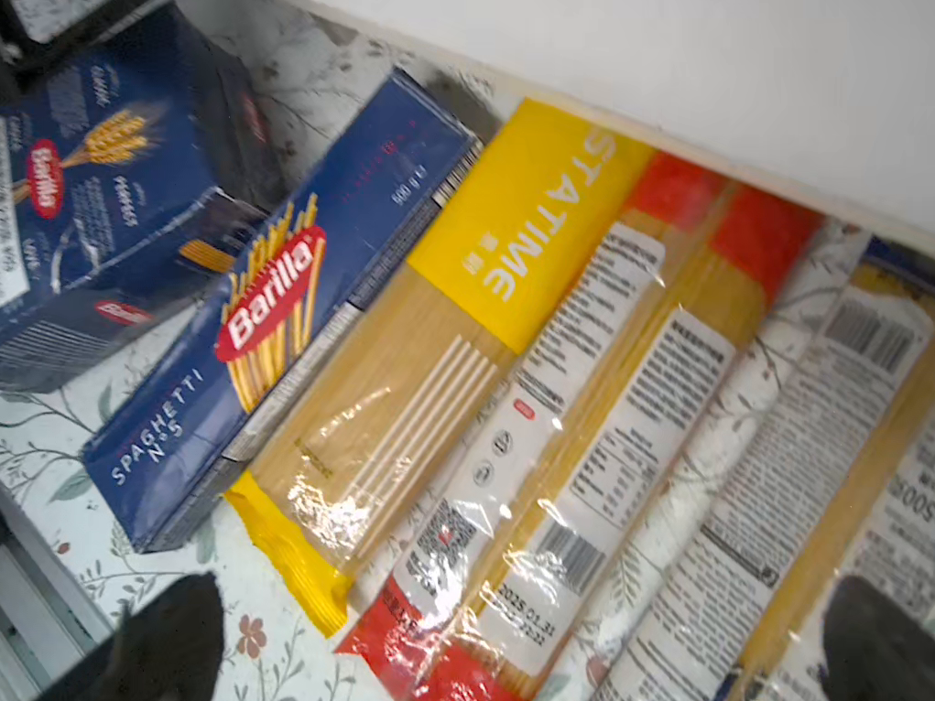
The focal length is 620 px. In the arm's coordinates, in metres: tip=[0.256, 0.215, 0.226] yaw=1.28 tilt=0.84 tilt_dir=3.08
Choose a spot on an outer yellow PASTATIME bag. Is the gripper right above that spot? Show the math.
Outer yellow PASTATIME bag: at (367, 432)
Where the gripper would land: (621, 536)
Error right in the image ≈ -0.121 m
Error up in the image ≈ 0.044 m
Image right, in the arm's axes = (cos(yaw), sin(yaw)) = (cos(1.28), sin(1.28)) = (0.287, 0.958)
Image up, in the arm's axes = (-sin(yaw), cos(yaw)) = (-0.958, 0.287)
Move = error right × image right + error up × image up = -0.121 × (0.287, 0.958) + 0.044 × (-0.958, 0.287) = (-0.077, -0.103) m
Target = tip + move = (0.256, 0.215) + (-0.077, -0.103) = (0.179, 0.112) m
Distance to move = √((-0.077)² + (-0.103)²) = 0.129 m
Lined up (within 0.02 m)? 0.129 ≥ 0.02, so no
